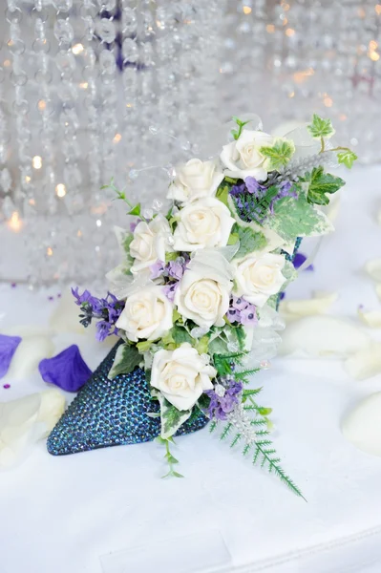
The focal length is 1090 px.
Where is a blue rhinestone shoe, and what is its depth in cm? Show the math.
Position in the image: (112, 413)
Opposite edges: (51, 433), (200, 412)
Apparent size = sqrt((200 - 51)^2 + (433 - 412)^2) = 150 px
True size: about 9.9 cm
Depth = focal length * true size / apparent size = 1090 * 9.9 / 150 = 71.9 cm
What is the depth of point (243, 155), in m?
0.69
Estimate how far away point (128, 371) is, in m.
0.72
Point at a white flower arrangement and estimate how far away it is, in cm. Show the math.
Position in the image: (216, 279)
Opposite edges: (170, 474), (270, 136)
Apparent size = sqrt((270 - 170)^2 + (474 - 136)^2) = 352 px
True size: about 22.5 cm
Depth = focal length * true size / apparent size = 1090 * 22.5 / 352 = 69.7 cm
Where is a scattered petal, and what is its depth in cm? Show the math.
Position in the image: (323, 337)
Opposite edges: (283, 338), (370, 337)
Apparent size = sqrt((370 - 283)^2 + (338 - 337)^2) = 87 px
True size: about 6.6 cm
Depth = focal length * true size / apparent size = 1090 * 6.6 / 87 = 82.7 cm
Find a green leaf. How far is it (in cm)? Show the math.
Position in the image: (298, 219)
Opposite edges: (269, 218), (331, 224)
Apparent size = sqrt((331 - 269)^2 + (224 - 218)^2) = 62 px
True size: about 4.0 cm
Depth = focal length * true size / apparent size = 1090 * 4.0 / 62 = 70.3 cm
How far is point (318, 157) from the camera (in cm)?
67.9
